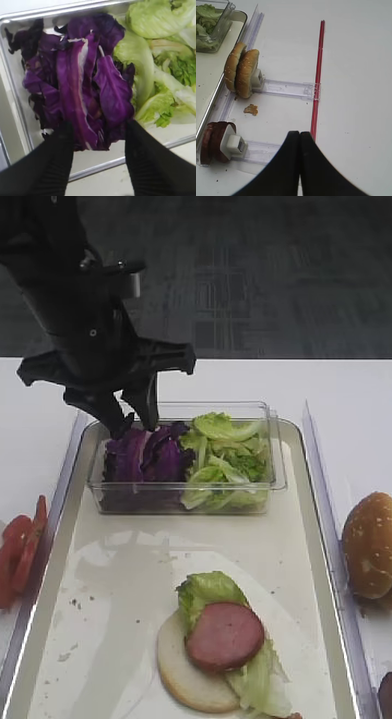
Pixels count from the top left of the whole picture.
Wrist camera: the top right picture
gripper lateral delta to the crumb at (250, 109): 0.073 m to the left
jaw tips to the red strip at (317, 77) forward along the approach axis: 0.220 m
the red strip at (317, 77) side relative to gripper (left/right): Right
